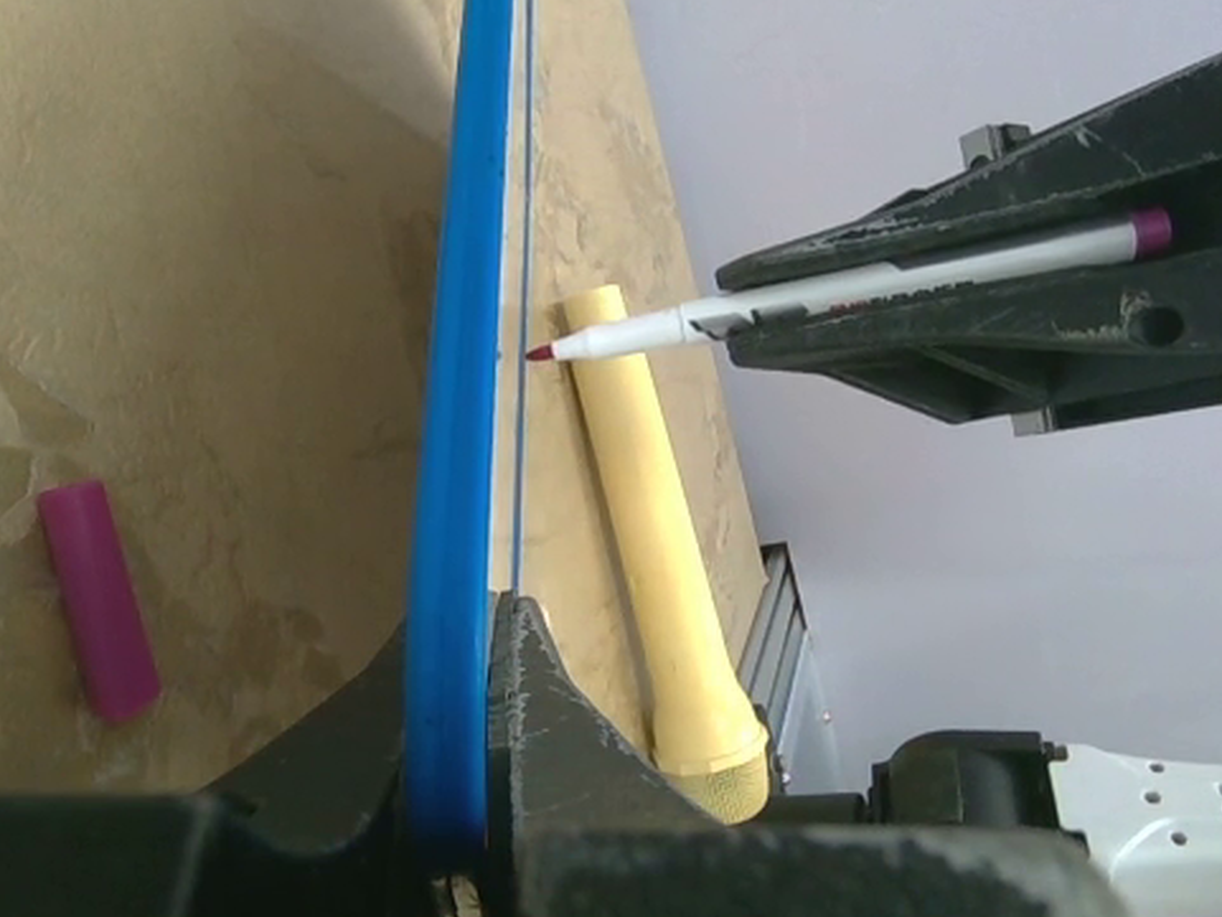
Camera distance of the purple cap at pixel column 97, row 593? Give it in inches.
around 6.8 inches
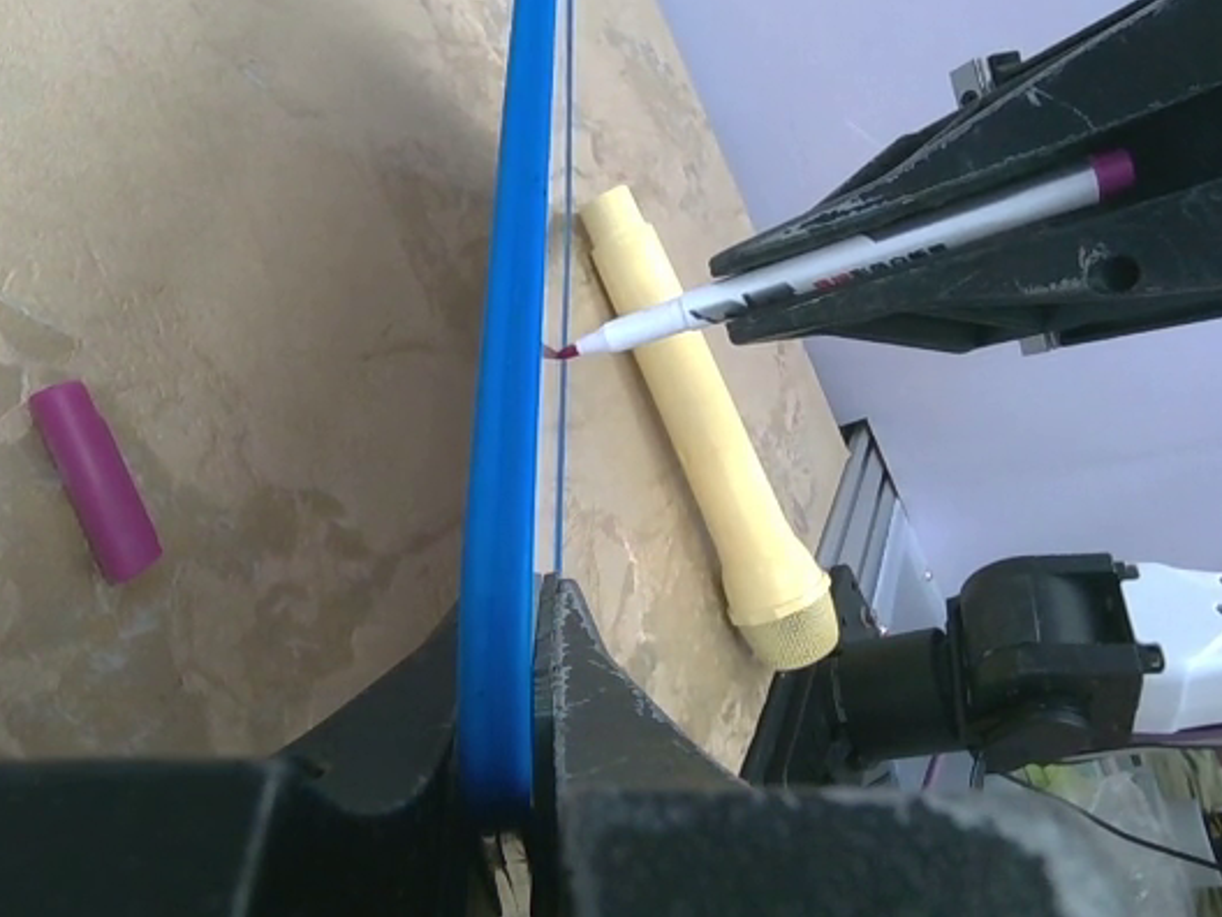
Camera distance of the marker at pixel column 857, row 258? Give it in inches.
around 8.1 inches
